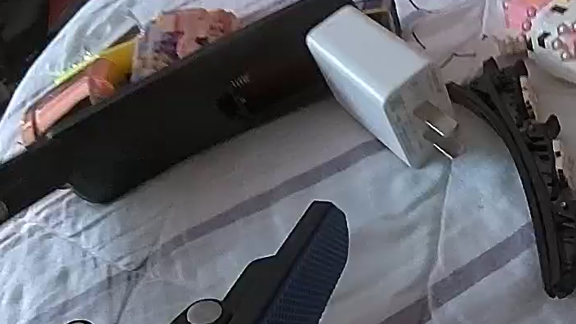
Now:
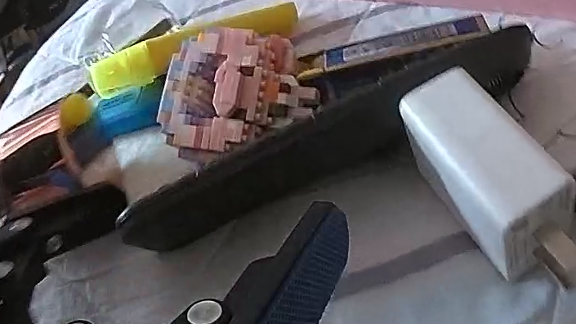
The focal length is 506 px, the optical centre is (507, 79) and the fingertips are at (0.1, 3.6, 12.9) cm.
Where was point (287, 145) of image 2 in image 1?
[207, 73]
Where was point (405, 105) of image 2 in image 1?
[310, 38]
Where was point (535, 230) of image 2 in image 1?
[415, 109]
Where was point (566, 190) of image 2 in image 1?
[431, 71]
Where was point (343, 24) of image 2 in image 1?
[281, 1]
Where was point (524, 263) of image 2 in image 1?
[420, 149]
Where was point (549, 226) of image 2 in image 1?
[429, 108]
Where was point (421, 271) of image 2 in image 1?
[341, 171]
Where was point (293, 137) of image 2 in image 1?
[210, 63]
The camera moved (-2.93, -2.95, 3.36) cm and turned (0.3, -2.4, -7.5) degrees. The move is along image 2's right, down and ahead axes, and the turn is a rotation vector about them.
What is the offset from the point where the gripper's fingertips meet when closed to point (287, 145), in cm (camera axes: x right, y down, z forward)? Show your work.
In image 1: (207, 73)
Lens distortion: too large to triangulate
Depth by eye ≈ 13.4 cm
Right of the camera ≈ -6.3 cm
Down from the camera ≈ 1.9 cm
Offset = (right, down, depth) - fingertips = (-6.3, 1.9, 13.4) - (0.1, 3.6, 12.9) = (-6.4, -1.7, 0.5) cm
Between the fingers? no
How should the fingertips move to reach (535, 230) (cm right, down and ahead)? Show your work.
In image 1: (415, 109)
Lens distortion: small
Without the rotation = (415, 109) rotated by (-0.3, 2.4, 7.5) degrees = (433, 101)
Disparity in y = 101 - 230 = -129 px
Pixels from centre = 101 - 79 = 22 px
Depth = (focal length · move down - pixels from centre · move ahead) / disparity = (506 · (-2.95) - 22 · 3.36) / (-129) = (-1492.7 - 73.92) / (-129) = -1566.62 / (-129) = 12.1 cm
Right of the camera = (x - centre x) · depth / focal length = (535 - 507) · 12.1 / 506 = 0.7 cm
Down from the camera = (y - centre y) · depth / focal length = (230 - 79) · 12.1 / 506 = 3.6 cm
Offset = (right, down, depth) - fingertips = (0.7, 3.6, 12.1) - (0.1, 3.6, 12.9) = (0.6, 0.0, -0.8) cm
Between the fingers? yes
